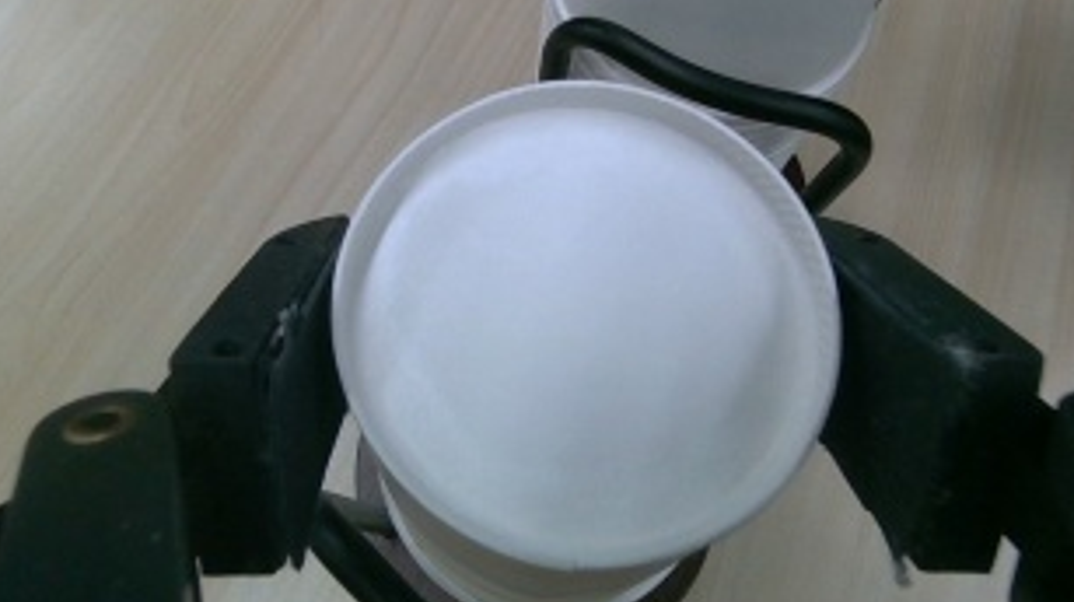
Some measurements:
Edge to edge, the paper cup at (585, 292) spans 2.1 inches.
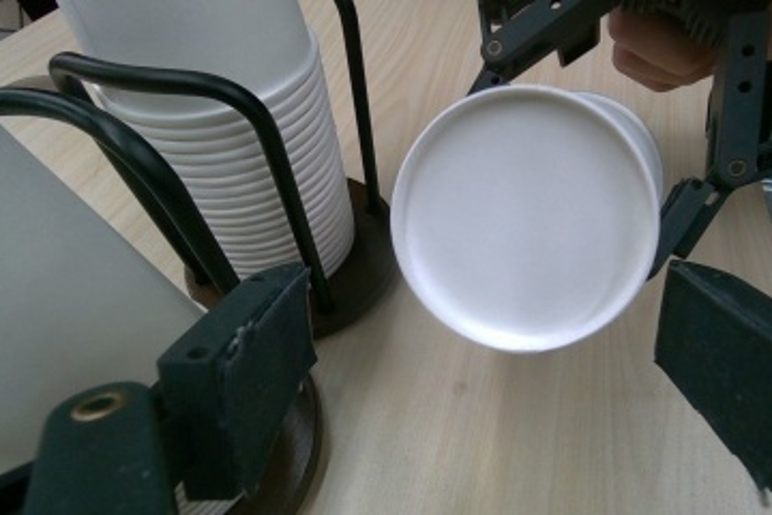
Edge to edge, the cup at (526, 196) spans 2.2 inches.
